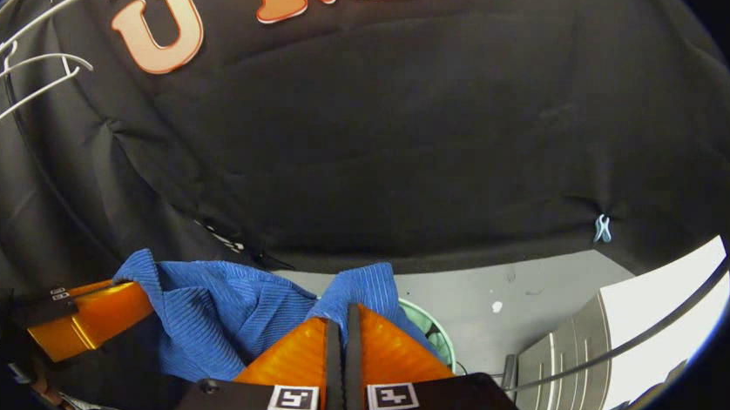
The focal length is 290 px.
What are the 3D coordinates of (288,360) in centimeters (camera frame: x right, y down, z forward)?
(-2.8, 7.1, 9.3)

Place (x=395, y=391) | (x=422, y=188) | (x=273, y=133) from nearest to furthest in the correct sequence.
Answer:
(x=395, y=391) < (x=273, y=133) < (x=422, y=188)

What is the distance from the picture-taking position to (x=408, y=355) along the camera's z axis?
0.10m

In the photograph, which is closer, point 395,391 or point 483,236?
point 395,391

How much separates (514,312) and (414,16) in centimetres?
113.4

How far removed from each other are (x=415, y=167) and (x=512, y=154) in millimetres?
290

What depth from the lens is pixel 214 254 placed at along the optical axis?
94.7 cm

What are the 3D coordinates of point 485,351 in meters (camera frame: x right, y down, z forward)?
(0.454, 0.609, 0.829)

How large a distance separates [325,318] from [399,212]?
788 mm

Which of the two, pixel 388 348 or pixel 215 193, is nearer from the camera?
pixel 388 348

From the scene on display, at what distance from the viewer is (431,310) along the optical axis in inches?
41.82

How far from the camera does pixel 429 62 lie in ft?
1.80

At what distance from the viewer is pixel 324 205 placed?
89.2 cm

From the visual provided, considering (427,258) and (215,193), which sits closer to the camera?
(215,193)

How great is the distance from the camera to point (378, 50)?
53.3 cm

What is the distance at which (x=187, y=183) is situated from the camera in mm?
810

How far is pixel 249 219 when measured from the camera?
3.188 ft

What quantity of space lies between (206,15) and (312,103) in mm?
384

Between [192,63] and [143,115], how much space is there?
25.1cm

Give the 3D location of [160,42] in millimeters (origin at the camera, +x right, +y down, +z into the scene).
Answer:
(-517, -475, 457)

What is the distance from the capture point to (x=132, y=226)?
0.69m

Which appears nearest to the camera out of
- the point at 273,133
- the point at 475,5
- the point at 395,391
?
the point at 395,391

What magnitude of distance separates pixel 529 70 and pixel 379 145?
0.47 meters
